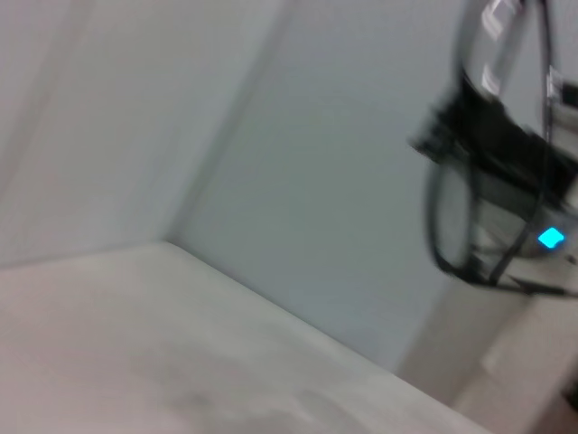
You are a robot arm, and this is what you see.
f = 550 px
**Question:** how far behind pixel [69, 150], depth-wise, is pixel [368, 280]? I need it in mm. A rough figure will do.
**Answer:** 222 millimetres.

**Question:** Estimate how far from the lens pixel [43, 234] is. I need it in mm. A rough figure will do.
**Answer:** 566 millimetres.

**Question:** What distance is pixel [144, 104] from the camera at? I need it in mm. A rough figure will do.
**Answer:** 600 millimetres.

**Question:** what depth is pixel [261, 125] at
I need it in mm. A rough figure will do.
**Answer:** 774 millimetres.

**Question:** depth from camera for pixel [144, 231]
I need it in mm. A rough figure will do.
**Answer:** 771 millimetres.

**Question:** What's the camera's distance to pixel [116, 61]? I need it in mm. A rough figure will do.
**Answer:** 518 millimetres.

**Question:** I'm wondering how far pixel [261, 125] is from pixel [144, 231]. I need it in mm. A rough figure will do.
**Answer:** 221 millimetres.

